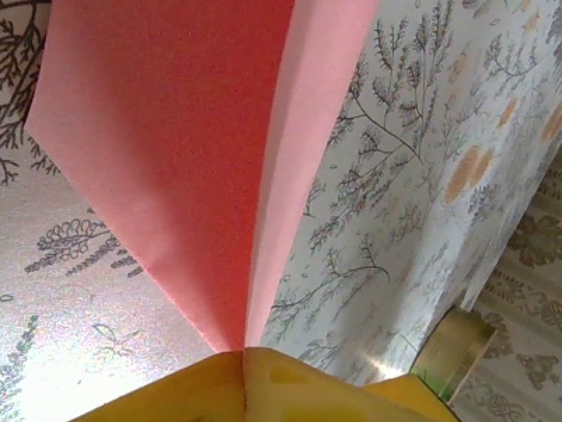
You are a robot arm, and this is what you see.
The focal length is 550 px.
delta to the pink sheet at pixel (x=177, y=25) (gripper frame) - Left by 11 mm, up by 56 mm, forward by 16 mm.
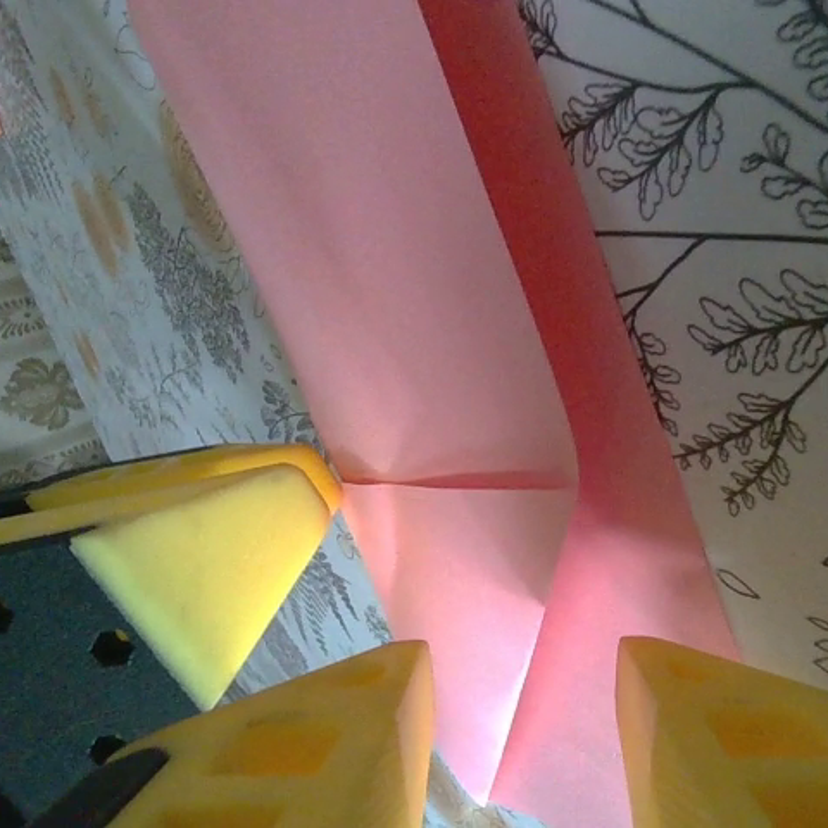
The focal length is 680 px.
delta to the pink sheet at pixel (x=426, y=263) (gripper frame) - Left by 14 mm, up by 49 mm, forward by 31 mm.
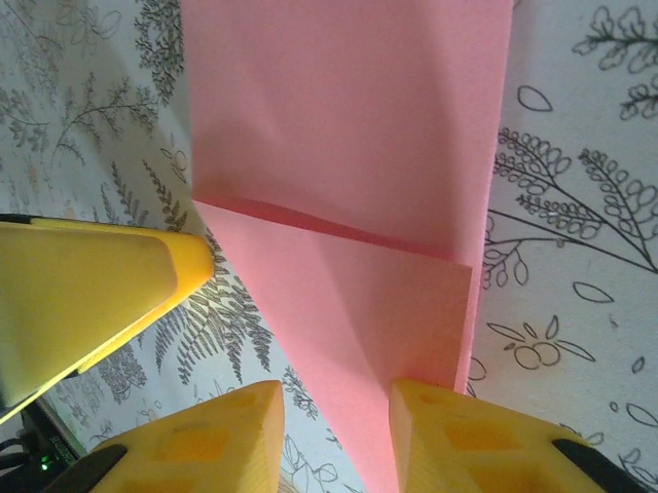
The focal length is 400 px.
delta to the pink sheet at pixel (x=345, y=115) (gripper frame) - Right by 2 mm, up by 59 mm, forward by 32 mm.
